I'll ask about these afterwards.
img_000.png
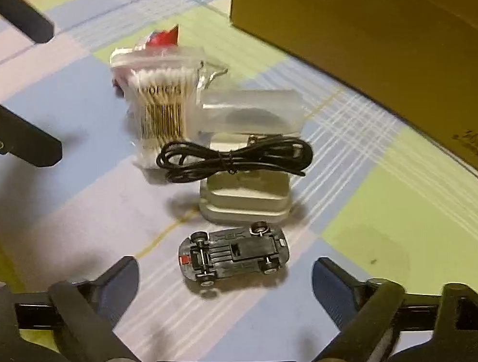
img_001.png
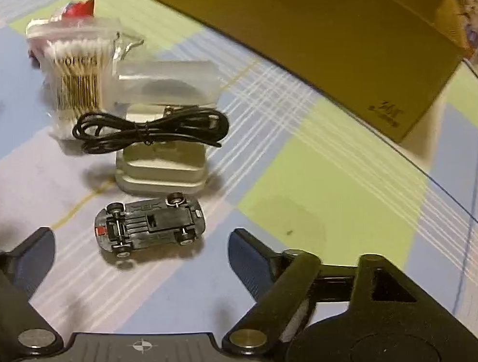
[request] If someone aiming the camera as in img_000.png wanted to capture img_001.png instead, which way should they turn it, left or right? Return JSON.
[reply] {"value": "right"}
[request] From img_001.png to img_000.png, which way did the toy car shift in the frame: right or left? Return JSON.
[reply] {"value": "right"}
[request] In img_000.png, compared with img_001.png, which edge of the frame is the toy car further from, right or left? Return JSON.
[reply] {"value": "left"}
